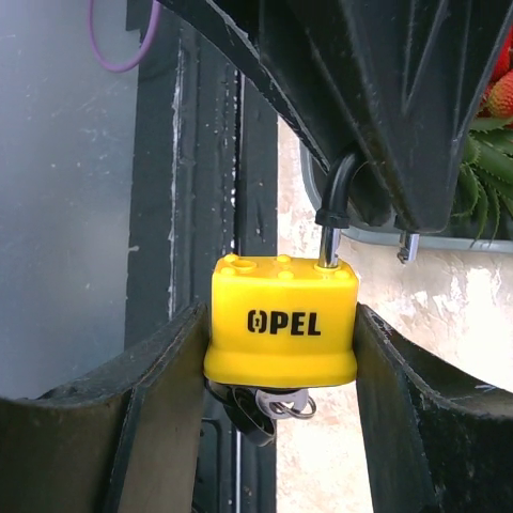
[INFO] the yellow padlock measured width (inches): 1.7
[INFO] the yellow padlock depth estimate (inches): 4.9
